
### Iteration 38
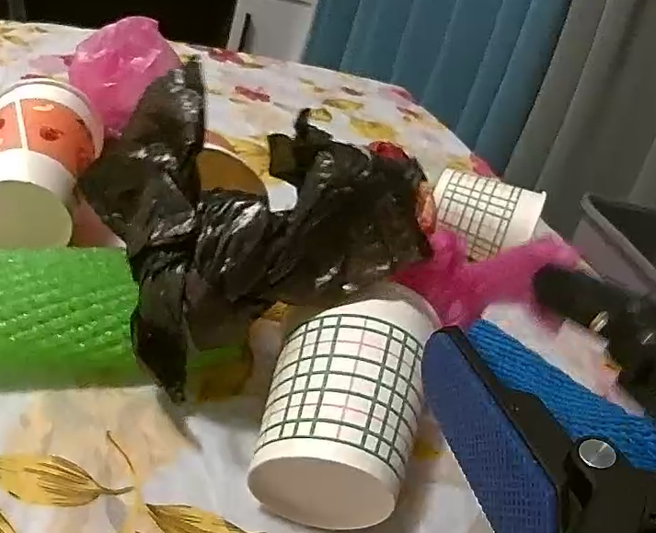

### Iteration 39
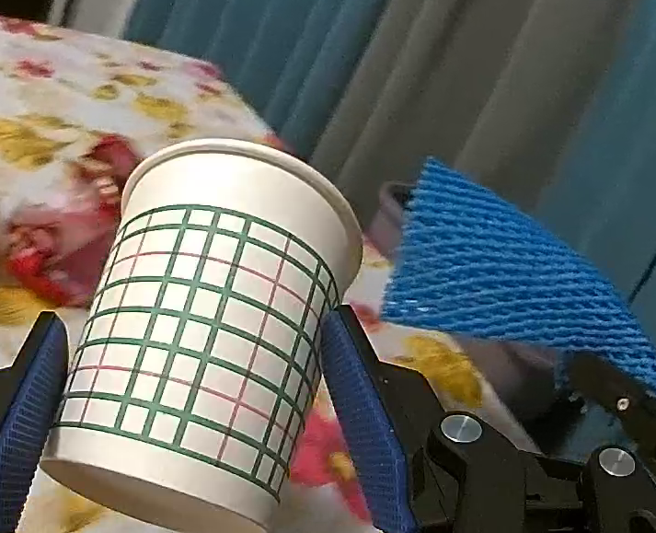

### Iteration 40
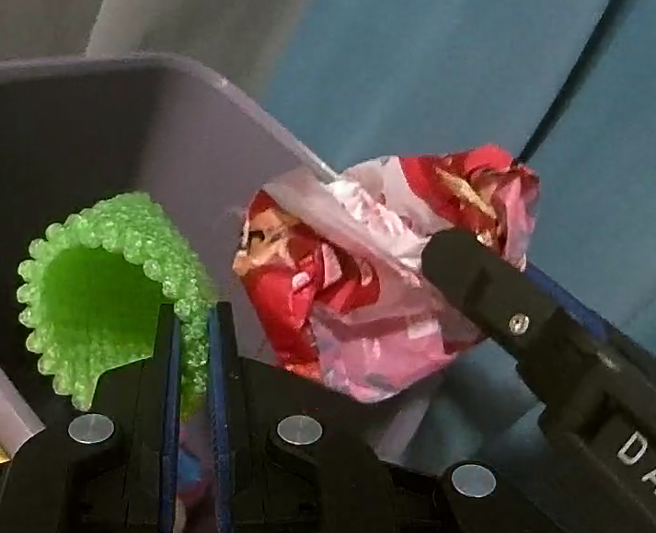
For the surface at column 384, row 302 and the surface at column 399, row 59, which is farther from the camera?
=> surface at column 399, row 59
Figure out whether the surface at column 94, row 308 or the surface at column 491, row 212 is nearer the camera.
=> surface at column 94, row 308
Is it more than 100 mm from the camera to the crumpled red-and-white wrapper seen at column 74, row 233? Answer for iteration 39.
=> yes
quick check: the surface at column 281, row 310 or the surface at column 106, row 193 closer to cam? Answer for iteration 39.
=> surface at column 281, row 310
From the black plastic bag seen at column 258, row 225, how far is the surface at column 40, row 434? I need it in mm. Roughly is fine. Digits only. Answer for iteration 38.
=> 113
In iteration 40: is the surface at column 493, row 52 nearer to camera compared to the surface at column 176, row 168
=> yes
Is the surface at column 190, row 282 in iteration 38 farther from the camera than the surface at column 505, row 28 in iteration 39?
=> no
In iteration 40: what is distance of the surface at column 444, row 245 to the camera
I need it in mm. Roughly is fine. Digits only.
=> 156
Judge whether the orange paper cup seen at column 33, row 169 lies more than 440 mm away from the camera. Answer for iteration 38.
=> no
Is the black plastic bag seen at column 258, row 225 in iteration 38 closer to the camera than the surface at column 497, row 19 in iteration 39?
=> yes
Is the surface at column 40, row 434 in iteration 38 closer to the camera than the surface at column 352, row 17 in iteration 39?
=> yes
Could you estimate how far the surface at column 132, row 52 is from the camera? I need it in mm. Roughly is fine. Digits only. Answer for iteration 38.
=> 313
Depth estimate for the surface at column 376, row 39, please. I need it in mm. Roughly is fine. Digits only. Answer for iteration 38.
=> 1136
